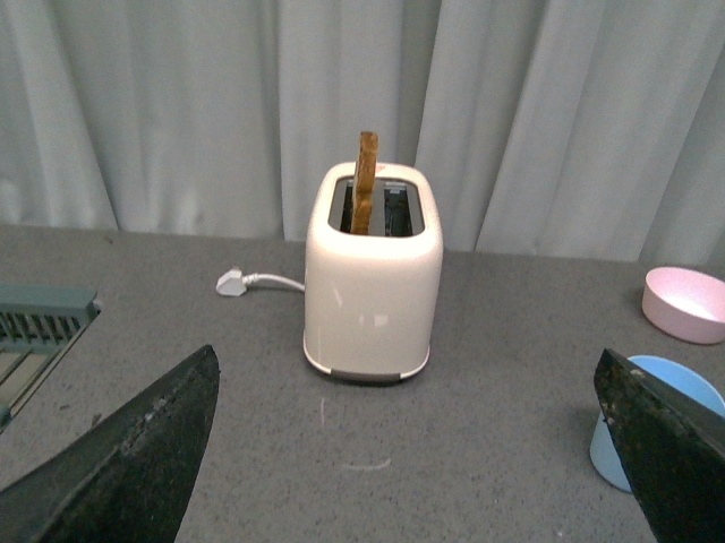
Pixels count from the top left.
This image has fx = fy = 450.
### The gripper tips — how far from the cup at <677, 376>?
About 40.0 centimeters

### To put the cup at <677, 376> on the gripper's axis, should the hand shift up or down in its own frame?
Down

